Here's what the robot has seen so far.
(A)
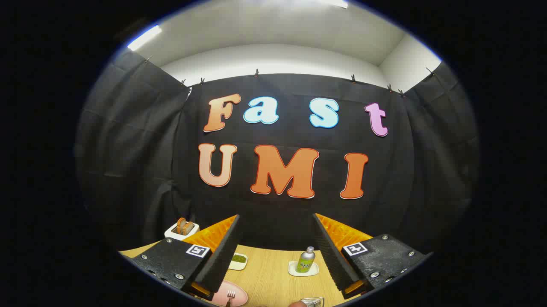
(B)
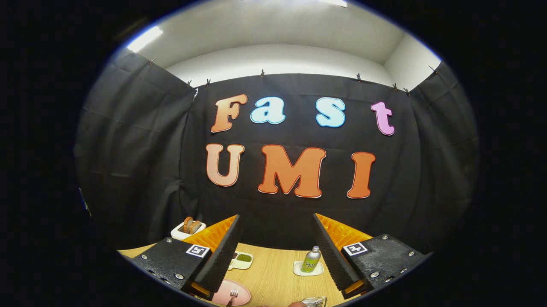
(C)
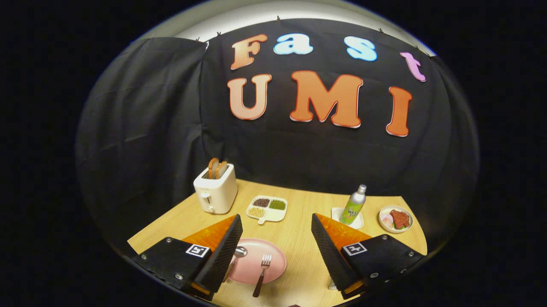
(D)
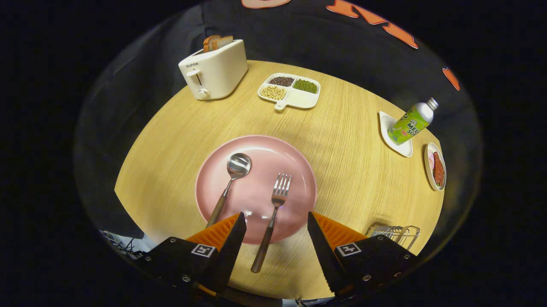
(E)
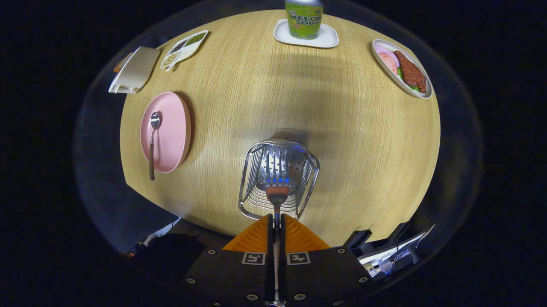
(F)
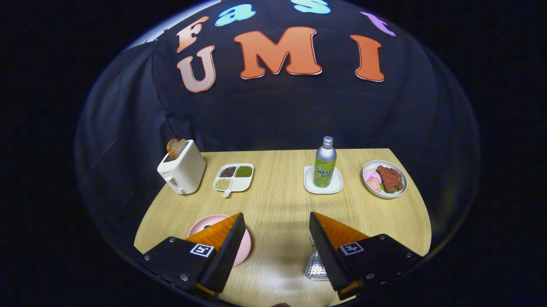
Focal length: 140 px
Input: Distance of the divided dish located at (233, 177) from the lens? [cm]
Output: 53.7 cm
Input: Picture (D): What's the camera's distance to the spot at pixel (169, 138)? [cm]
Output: 28.8 cm
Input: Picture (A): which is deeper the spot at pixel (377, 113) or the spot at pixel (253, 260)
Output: The spot at pixel (377, 113)
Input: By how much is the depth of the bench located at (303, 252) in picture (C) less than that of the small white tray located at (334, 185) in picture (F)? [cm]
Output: 10.2 cm
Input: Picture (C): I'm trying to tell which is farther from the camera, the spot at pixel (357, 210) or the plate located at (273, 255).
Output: The spot at pixel (357, 210)
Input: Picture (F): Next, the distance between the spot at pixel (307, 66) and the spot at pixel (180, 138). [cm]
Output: 95.4 cm
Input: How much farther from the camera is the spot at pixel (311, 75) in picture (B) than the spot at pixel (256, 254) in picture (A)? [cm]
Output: 26.3 cm
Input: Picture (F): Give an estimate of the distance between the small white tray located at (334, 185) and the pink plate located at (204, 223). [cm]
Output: 45.4 cm
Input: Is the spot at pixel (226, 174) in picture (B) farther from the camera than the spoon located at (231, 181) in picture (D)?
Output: Yep
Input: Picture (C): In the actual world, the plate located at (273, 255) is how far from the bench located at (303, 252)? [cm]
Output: 9.6 cm
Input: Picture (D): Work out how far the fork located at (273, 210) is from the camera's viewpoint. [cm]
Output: 22.2 cm
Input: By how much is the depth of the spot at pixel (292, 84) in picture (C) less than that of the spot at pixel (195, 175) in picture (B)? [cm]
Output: 29.2 cm
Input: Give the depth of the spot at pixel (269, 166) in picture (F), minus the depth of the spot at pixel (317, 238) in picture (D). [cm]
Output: 48.6 cm
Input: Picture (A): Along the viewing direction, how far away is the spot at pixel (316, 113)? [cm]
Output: 79.0 cm
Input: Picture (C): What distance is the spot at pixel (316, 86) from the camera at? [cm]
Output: 58.8 cm
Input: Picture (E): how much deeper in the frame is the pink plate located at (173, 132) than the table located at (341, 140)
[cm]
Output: 3.5 cm
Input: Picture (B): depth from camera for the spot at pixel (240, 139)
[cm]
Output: 85.9 cm
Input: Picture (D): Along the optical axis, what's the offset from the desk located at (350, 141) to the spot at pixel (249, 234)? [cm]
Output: -9.1 cm
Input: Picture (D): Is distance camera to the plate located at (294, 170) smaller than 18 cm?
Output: Nope
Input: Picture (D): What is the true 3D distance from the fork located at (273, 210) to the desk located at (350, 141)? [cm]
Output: 23.8 cm
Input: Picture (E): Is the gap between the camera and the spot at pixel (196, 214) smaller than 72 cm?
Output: Yep
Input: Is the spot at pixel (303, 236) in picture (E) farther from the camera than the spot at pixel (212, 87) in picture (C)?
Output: Nope
